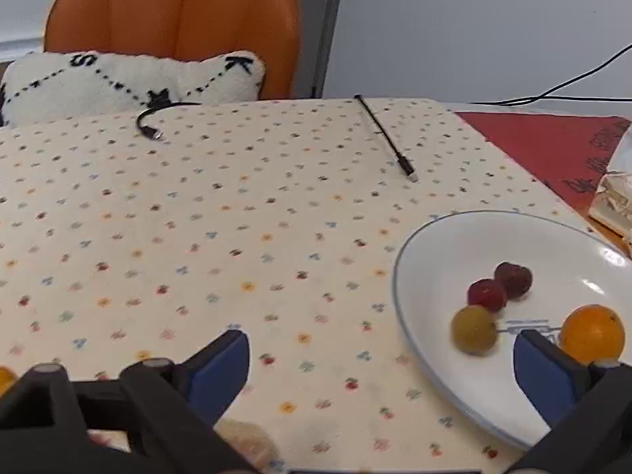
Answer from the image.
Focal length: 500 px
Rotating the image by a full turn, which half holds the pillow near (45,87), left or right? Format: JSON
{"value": "left"}

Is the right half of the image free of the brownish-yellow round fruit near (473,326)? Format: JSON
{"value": "no"}

